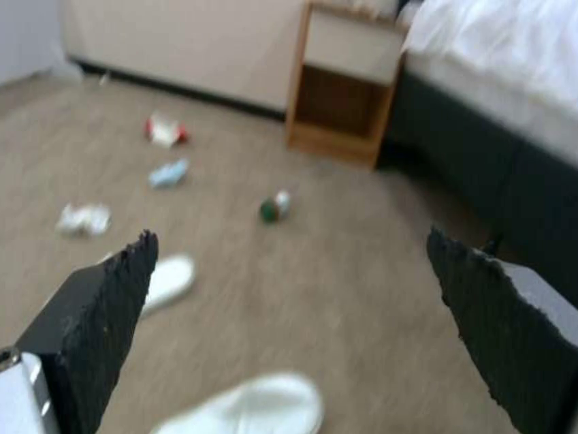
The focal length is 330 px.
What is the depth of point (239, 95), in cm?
166.4
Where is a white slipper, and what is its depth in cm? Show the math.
Position in the image: (267, 417)
Edges: (167, 420), (322, 414)
Size in the image = √((322 - 167)² + (420 - 414)²) = 155 px
Physical size ≈ 23.3 cm
Distance from the camera = focal length × physical size / size in the image = 330 × 23.3 / 155 = 49.6 cm
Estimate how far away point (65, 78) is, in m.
1.52
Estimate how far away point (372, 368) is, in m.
0.64
